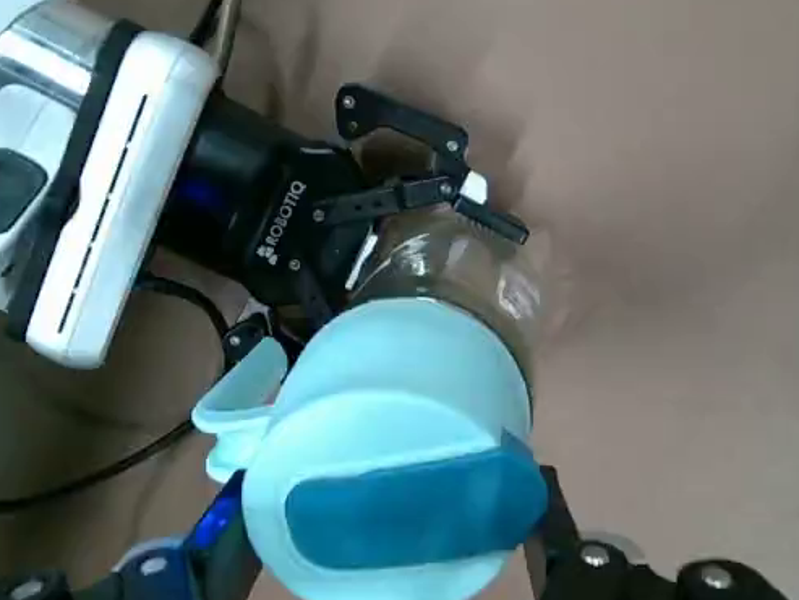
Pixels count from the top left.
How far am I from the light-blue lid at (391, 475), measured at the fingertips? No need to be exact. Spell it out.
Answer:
four centimetres
